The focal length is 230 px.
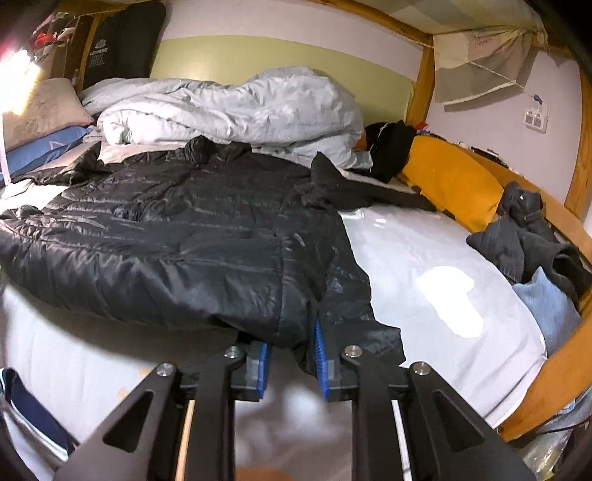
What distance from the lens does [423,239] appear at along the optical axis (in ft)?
1.235

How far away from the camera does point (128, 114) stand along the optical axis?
0.561m

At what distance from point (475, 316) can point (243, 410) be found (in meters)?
0.287

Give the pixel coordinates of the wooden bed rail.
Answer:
(555, 363)

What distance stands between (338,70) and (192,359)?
4.174 feet

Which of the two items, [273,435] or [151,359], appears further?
[151,359]

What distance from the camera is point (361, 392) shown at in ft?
0.187

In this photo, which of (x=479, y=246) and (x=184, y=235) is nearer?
(x=184, y=235)

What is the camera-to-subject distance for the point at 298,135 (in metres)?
0.685

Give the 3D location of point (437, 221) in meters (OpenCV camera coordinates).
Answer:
(0.372, -0.074, 0.506)

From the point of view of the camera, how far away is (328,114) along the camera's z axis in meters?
0.665

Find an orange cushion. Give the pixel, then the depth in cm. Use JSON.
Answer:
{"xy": [451, 181], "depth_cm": 57.9}

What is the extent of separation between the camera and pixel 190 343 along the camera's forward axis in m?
0.150

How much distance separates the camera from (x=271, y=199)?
0.339 meters

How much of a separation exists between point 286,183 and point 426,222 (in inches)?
13.43

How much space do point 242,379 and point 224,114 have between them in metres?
0.816

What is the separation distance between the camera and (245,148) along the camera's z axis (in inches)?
22.16

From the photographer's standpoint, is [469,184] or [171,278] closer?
[171,278]

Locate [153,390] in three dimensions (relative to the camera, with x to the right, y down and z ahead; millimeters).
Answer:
(-44, 44, 50)
